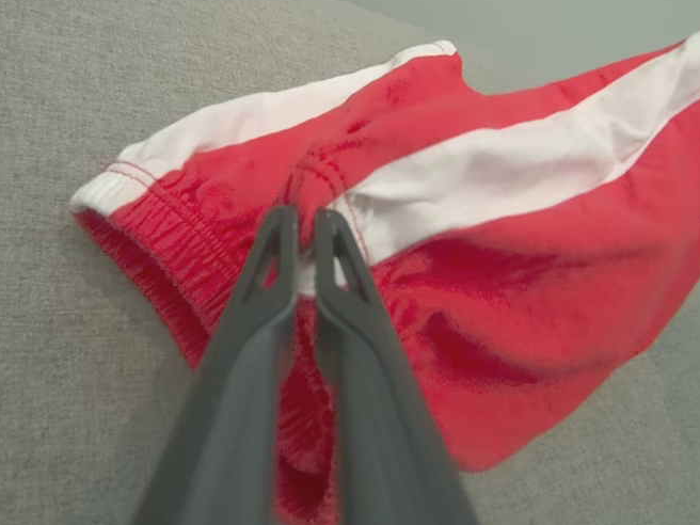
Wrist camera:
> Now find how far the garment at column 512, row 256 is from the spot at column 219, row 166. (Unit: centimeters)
9.4cm
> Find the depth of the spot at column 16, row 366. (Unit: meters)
0.136m
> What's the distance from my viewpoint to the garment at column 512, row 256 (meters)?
0.164m
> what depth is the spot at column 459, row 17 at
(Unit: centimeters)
86.1cm
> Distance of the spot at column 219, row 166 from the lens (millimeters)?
160mm
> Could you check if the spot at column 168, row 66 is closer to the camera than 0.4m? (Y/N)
Y
